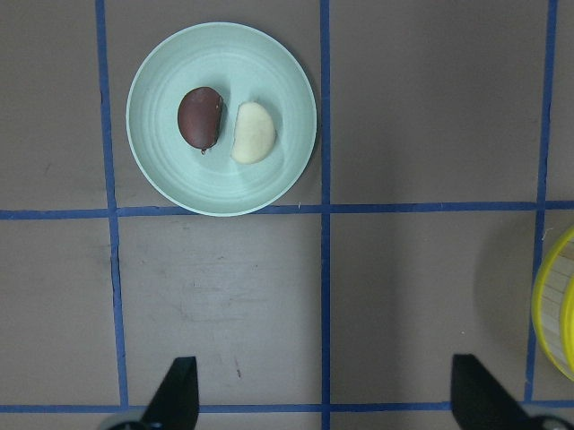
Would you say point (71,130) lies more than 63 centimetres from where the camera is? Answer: no
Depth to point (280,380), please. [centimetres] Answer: about 49.3 centimetres
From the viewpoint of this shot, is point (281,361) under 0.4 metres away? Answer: no
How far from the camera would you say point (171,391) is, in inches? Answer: about 4.8 inches
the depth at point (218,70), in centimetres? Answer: about 44.8 centimetres
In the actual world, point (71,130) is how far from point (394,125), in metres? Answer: about 0.359 metres
